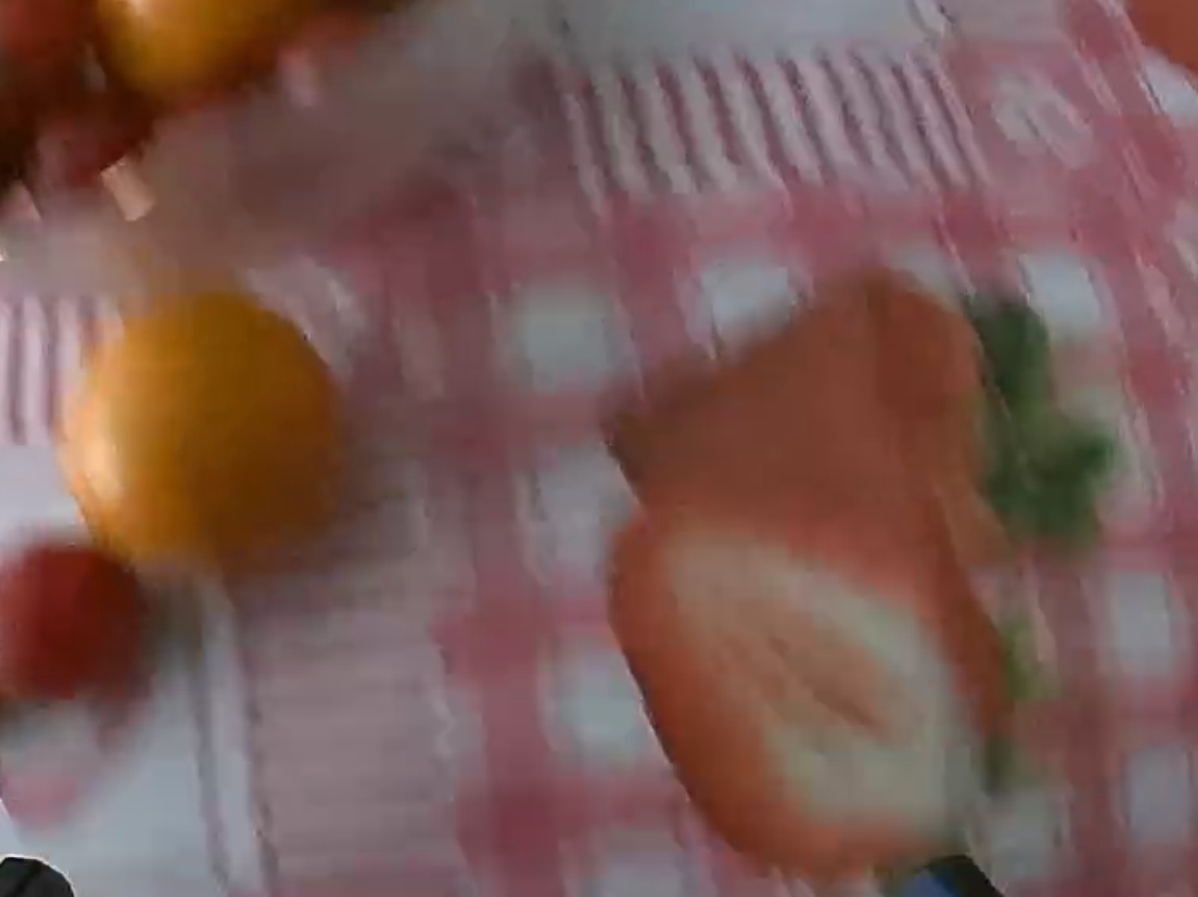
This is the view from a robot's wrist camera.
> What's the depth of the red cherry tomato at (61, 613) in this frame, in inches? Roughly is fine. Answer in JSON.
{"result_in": 5}
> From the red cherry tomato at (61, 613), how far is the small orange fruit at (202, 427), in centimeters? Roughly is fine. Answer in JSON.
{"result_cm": 4}
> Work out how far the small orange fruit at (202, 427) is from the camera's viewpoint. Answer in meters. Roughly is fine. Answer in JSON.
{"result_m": 0.12}
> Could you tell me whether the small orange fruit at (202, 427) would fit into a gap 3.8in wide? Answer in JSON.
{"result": true}
